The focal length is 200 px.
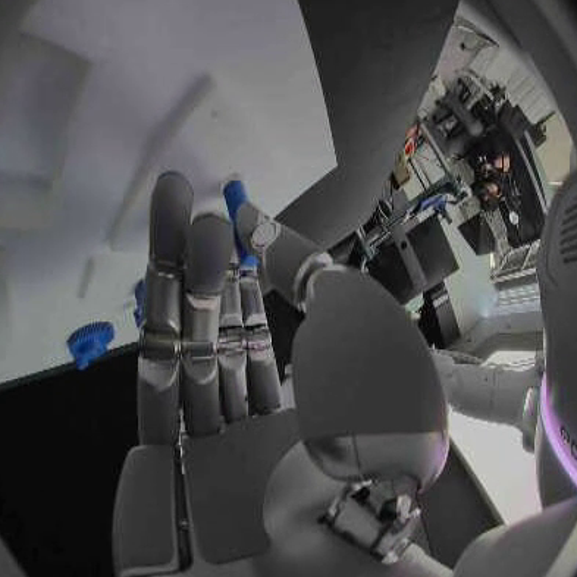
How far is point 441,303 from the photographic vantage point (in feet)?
7.85

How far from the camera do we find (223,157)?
113 mm

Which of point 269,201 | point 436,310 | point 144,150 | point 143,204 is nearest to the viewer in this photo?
point 144,150

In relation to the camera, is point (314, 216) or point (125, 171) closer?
point (125, 171)

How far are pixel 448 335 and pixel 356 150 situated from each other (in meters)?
3.23

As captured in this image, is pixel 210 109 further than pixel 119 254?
No

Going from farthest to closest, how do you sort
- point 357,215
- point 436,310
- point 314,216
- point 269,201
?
point 436,310 > point 357,215 > point 314,216 > point 269,201

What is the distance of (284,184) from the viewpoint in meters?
0.18

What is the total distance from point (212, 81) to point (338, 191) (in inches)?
9.42

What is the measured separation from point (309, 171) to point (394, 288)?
1.11 metres

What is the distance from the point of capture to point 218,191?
0.14 m

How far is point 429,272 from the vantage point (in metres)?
0.95

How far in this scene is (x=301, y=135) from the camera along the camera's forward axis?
0.448 feet

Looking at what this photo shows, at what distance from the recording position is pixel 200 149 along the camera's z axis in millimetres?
96

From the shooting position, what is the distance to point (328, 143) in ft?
0.53

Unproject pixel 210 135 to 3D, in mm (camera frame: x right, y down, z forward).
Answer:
(-43, -69, 94)

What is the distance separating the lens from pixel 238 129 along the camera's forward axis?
102 mm

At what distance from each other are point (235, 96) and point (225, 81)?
10 millimetres

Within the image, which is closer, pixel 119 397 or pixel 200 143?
pixel 200 143

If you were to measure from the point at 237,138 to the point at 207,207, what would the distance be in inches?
2.09

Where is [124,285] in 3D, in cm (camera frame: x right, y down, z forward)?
(-15.6, -0.4, 14.8)

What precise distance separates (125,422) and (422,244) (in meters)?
1.51

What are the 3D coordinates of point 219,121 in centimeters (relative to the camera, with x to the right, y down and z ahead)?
(-3.7, -7.3, 9.0)
